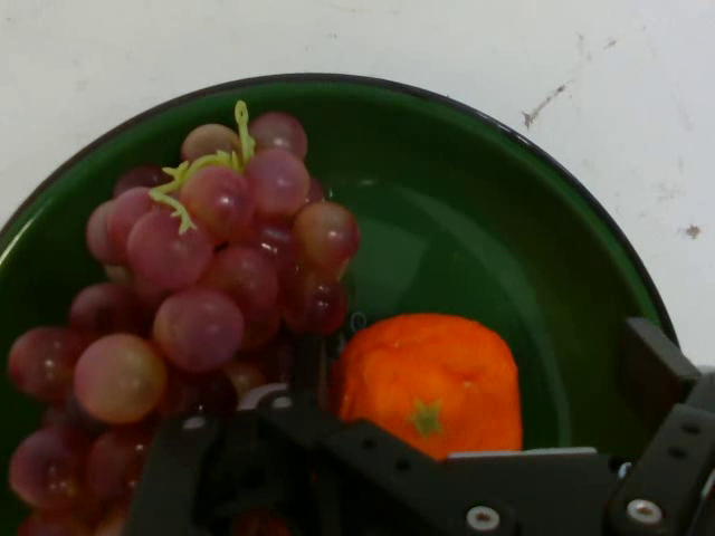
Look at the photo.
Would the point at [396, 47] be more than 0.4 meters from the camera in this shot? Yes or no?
No.
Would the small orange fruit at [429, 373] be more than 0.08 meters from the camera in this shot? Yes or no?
Yes.
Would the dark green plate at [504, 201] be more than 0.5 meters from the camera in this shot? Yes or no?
No.
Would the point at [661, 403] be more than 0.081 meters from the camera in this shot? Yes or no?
Yes.
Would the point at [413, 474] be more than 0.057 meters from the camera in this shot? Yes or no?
Yes.
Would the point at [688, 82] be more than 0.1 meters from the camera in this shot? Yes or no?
Yes.
